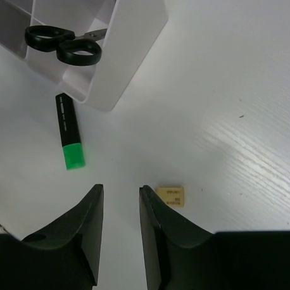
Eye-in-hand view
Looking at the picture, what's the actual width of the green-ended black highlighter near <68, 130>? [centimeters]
Roughly 2.6 centimeters.
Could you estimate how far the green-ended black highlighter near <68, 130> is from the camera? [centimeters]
Roughly 33.0 centimeters.
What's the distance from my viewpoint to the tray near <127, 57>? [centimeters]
Roughly 26.8 centimeters.
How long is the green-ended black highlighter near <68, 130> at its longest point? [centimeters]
Roughly 10.2 centimeters.
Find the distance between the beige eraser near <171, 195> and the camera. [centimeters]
Roughly 28.6 centimeters.
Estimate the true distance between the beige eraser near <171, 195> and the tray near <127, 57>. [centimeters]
Roughly 16.1 centimeters.
